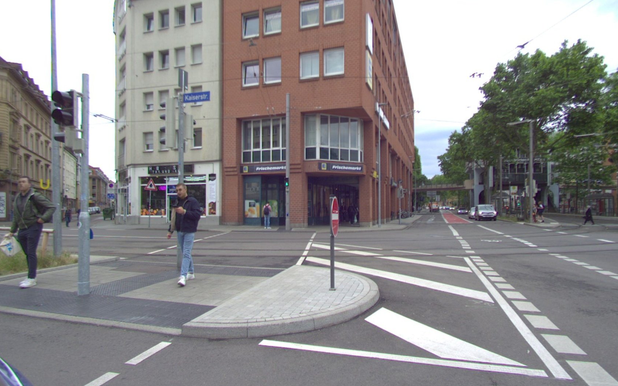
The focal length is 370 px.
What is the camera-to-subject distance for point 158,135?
27.4m

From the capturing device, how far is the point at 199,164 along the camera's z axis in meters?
26.1

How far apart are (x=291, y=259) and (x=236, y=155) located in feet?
54.3

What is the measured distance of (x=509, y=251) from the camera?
11.6 metres

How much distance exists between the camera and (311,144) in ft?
79.8

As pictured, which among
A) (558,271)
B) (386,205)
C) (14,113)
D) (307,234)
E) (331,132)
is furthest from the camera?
(14,113)

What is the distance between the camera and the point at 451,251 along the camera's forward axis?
11.4 m

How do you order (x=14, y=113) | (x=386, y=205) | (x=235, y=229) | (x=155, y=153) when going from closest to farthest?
(x=235, y=229)
(x=155, y=153)
(x=386, y=205)
(x=14, y=113)

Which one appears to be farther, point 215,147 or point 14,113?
point 14,113

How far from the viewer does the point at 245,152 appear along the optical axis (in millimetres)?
25664

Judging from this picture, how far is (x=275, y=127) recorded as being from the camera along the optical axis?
91.7ft

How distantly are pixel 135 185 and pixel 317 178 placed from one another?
45.7 feet

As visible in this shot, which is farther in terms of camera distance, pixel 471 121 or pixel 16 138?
pixel 471 121

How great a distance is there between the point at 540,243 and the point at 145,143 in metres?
26.1

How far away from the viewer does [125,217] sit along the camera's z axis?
29479 mm

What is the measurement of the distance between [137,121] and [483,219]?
34.7m

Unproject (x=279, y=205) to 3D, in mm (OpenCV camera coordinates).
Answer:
(-2133, 867, 26393)

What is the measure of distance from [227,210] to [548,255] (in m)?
19.5

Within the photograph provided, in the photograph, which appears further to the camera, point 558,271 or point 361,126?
point 361,126

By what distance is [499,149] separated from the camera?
51.2 m

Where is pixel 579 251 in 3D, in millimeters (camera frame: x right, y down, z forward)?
(8406, 1775, 11349)

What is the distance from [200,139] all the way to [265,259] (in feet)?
74.3

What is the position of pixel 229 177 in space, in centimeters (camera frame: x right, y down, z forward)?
(-551, -101, 2542)
